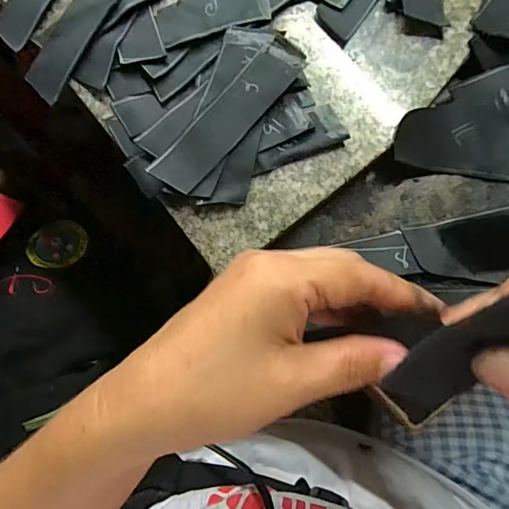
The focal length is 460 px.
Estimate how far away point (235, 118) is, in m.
0.28
